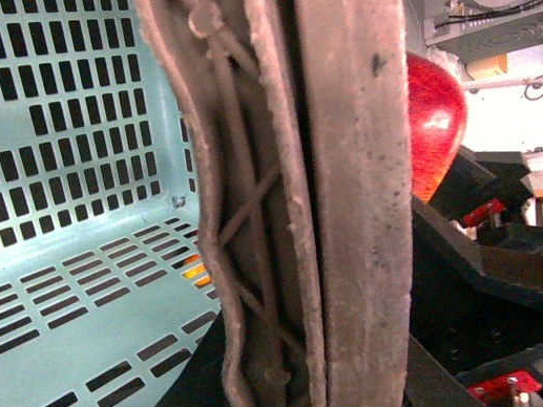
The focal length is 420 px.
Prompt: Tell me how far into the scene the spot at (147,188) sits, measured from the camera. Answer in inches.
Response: 14.0 inches

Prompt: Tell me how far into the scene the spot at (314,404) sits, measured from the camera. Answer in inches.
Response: 2.6 inches

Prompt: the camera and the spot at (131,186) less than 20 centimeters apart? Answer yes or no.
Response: No

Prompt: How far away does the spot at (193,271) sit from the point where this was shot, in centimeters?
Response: 28.8 centimeters

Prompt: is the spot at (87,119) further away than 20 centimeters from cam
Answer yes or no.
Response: Yes

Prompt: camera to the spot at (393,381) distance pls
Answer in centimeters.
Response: 6.6 centimeters

